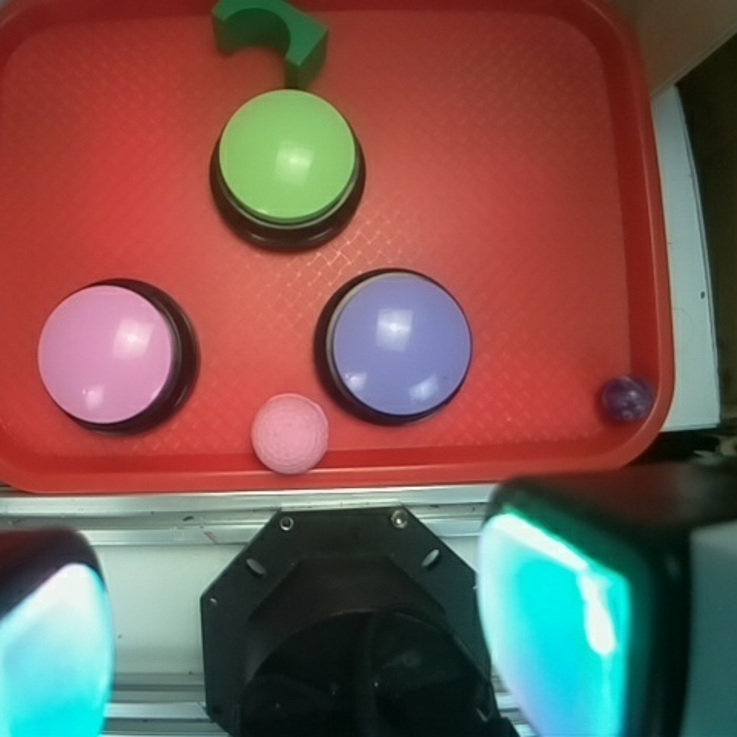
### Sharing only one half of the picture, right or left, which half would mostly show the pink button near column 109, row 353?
left

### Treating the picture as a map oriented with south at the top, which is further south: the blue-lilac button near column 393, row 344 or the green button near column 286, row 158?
the green button

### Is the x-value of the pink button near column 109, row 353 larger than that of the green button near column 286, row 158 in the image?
no

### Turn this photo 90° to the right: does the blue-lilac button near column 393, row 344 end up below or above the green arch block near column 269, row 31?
below

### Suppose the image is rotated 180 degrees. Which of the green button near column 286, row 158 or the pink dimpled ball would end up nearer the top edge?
the pink dimpled ball

